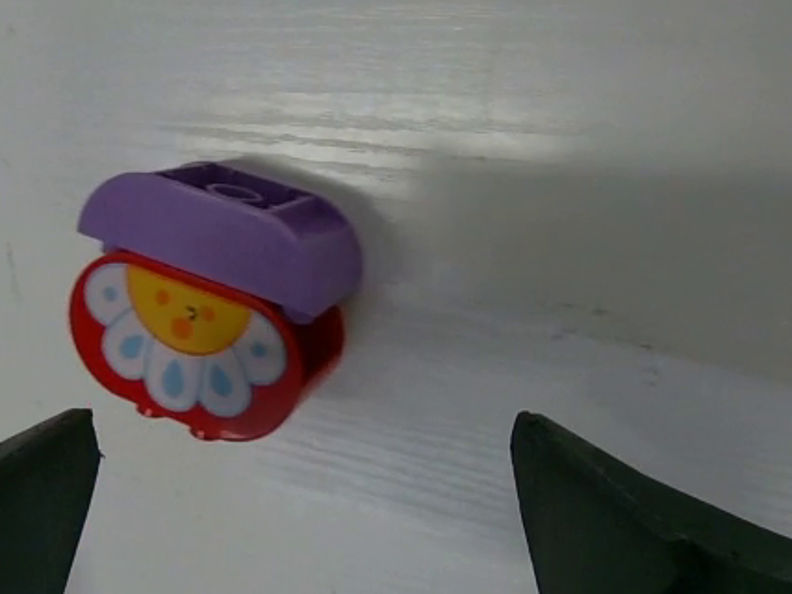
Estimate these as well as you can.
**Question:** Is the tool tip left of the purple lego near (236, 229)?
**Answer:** nope

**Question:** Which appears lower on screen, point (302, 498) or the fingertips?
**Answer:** point (302, 498)

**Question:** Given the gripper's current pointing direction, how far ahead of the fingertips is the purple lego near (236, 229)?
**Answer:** 3.7 centimeters

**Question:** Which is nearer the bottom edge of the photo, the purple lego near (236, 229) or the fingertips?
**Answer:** the fingertips

